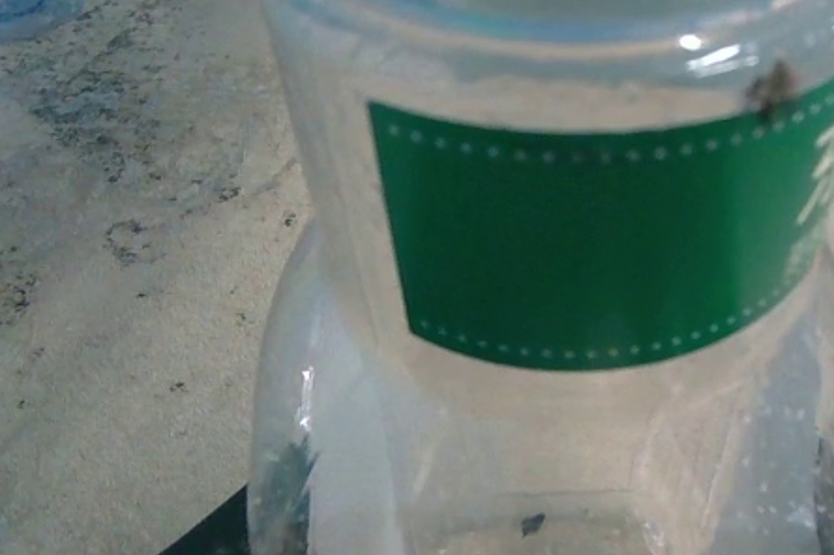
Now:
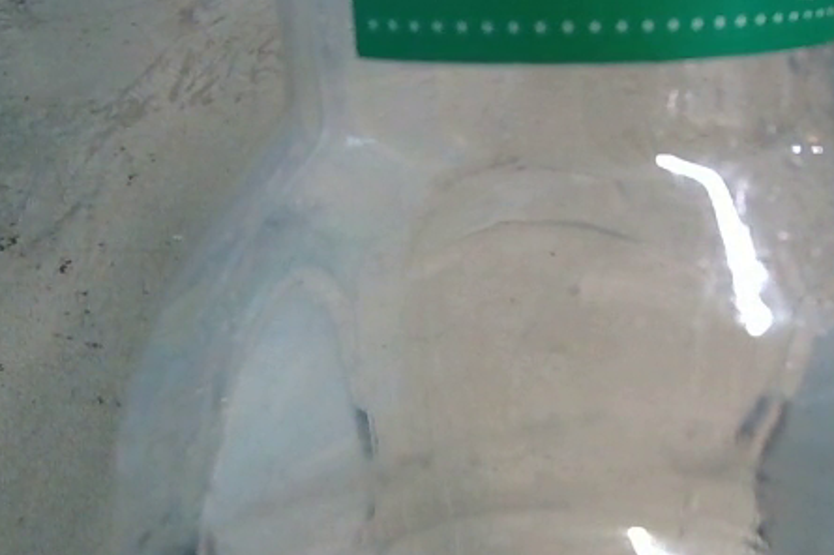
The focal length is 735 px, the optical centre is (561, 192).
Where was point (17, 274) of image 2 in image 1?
[244, 225]
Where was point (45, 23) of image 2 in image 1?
out of view
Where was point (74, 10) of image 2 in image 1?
out of view
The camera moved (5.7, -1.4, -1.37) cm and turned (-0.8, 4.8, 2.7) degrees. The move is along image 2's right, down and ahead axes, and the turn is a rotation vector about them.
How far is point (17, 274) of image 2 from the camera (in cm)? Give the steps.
Match in image 1: (244, 225)
Lens distortion: too large to triangulate
Estimated depth ~ 22.9 cm
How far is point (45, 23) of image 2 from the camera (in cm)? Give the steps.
Match in image 1: out of view, so can't triangulate
Estimated depth ~ 34.9 cm
